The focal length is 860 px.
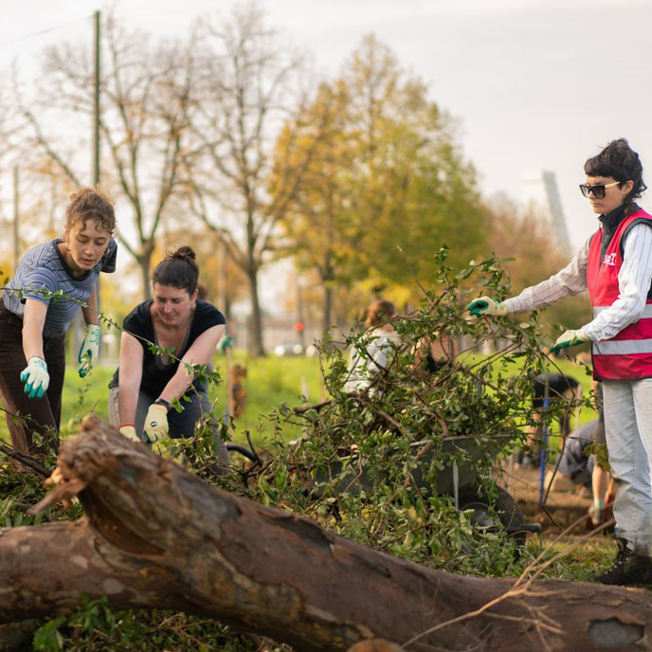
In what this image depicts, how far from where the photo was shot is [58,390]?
179 inches

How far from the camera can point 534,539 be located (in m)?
4.52

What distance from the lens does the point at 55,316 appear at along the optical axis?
4282 millimetres

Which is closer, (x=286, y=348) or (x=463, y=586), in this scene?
(x=463, y=586)

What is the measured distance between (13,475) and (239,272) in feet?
143

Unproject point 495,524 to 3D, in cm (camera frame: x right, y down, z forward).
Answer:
(72, 85, 366)

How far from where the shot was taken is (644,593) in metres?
2.67

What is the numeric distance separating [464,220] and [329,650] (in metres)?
24.8

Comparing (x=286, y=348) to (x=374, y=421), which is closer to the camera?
(x=374, y=421)

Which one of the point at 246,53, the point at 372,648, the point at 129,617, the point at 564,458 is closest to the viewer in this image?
the point at 372,648

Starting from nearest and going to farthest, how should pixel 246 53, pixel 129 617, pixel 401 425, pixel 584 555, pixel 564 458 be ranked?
pixel 129 617, pixel 401 425, pixel 584 555, pixel 564 458, pixel 246 53

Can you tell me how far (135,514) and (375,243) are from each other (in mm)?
23514

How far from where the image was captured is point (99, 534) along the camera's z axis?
88.3 inches

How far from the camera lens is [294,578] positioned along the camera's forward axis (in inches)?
88.1

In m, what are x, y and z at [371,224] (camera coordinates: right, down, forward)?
(1.33, -3.01, 25.33)

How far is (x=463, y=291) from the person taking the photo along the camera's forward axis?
4196mm

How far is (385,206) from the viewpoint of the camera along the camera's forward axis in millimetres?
25500

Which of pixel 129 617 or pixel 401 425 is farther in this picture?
pixel 401 425

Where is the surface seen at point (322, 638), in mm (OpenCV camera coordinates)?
(-9, 837, 2293)

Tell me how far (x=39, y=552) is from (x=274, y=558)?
0.64 m

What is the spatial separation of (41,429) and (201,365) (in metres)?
1.03

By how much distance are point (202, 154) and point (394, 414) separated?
64.3ft

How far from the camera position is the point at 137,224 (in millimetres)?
21512
